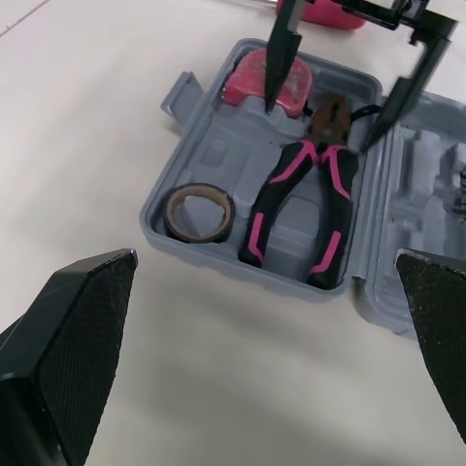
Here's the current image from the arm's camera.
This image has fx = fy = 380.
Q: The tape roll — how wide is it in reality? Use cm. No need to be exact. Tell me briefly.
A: A grasp on the tape roll requires a jaw opening of about 4cm.
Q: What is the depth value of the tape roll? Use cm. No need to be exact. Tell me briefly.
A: The tape roll appears at a camera distance of 23cm.
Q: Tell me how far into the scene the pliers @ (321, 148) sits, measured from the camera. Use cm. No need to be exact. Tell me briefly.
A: The range from the camera to the pliers @ (321, 148) is 25cm.
